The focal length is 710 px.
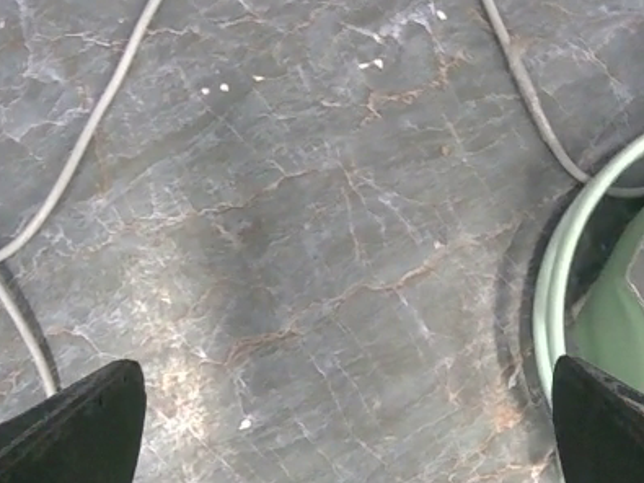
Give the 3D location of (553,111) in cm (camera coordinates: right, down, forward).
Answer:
(9.4, -5.2, 28.5)

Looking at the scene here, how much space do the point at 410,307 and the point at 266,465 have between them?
87mm

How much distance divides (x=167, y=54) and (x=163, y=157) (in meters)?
0.039

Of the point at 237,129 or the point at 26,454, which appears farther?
the point at 237,129

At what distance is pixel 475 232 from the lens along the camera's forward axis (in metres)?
0.284

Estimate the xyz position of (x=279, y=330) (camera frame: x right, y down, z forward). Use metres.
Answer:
(-0.017, 0.036, 0.281)

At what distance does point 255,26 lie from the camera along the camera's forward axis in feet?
0.916

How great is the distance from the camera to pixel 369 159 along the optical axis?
0.282 metres

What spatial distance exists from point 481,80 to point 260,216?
0.340 feet

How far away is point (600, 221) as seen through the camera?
0.287 meters

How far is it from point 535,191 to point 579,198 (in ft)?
0.080

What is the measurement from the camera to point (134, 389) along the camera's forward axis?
0.145 meters

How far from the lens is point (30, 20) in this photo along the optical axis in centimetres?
27.5

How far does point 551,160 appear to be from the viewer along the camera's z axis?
286 mm

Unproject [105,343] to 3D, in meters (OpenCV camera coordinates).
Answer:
(-0.085, 0.040, 0.278)

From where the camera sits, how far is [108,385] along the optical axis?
131 millimetres

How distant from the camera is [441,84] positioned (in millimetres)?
283

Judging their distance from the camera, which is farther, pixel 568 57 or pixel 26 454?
pixel 568 57

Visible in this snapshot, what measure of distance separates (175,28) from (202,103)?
0.030 m
